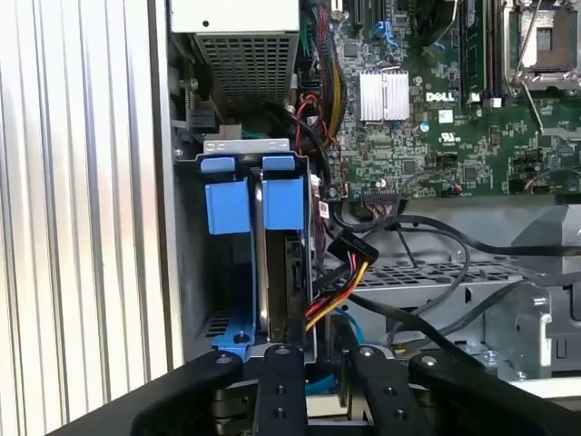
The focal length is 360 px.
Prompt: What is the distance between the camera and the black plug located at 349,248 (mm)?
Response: ~187 mm

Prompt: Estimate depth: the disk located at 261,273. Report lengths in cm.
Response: ~20 cm

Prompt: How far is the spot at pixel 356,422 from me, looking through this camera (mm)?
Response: ~84 mm

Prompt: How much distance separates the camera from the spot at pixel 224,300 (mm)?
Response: ~312 mm

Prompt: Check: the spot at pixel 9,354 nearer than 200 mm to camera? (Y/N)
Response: N

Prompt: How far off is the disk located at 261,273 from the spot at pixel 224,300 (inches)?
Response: ~5 in

